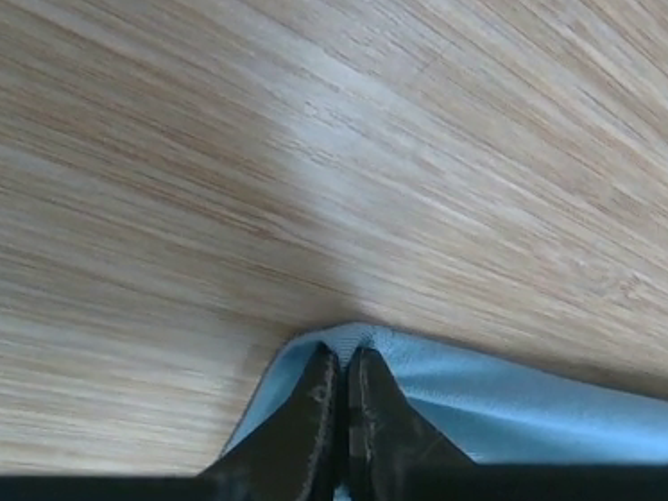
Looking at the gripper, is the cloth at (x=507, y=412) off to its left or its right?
Right

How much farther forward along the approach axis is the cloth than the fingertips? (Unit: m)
0.009 meters

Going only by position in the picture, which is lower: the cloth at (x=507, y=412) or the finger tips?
The cloth at (x=507, y=412)

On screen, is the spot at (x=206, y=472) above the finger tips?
No

